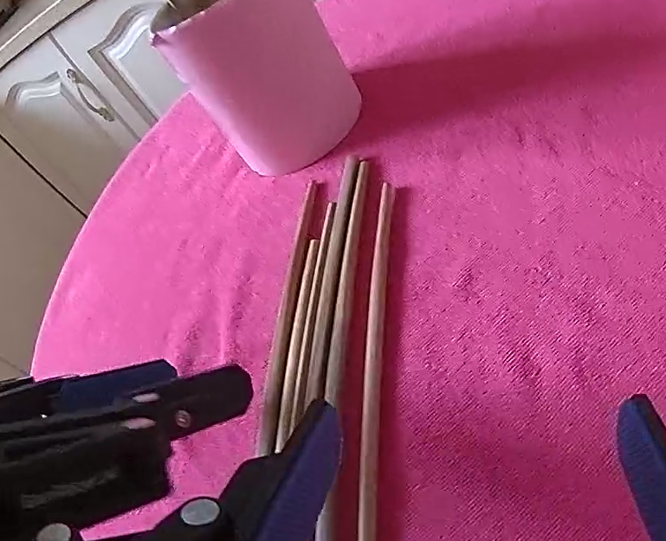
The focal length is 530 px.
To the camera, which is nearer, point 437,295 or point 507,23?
point 437,295

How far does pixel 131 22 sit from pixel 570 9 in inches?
27.80

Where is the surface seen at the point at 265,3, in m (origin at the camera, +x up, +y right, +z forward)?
(0.122, -0.038, 0.227)

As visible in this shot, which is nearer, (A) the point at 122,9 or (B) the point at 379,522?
(B) the point at 379,522

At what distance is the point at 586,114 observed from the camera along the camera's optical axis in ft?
0.74

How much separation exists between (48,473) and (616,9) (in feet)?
1.11

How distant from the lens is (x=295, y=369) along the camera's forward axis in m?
0.23

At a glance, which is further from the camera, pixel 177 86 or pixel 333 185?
pixel 177 86

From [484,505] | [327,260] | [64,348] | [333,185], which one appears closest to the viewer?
[484,505]

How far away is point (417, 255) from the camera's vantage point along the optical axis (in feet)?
0.75

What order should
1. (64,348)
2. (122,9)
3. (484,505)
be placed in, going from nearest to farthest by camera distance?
(484,505)
(64,348)
(122,9)

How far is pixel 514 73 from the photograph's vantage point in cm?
26.1

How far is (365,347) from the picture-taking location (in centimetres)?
21.7

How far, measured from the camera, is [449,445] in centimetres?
18.0

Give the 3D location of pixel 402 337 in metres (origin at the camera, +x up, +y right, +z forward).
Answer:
(-0.027, 0.027, 0.212)

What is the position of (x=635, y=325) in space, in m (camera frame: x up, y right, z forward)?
(-0.020, 0.107, 0.168)

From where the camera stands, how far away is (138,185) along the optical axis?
380 millimetres

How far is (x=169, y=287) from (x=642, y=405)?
0.26 metres

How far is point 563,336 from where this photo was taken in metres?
0.18

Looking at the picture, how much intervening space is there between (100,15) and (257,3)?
0.68 meters

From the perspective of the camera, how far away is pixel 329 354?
22.2 cm

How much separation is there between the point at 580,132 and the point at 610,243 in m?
0.06

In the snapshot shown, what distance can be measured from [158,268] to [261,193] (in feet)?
0.26
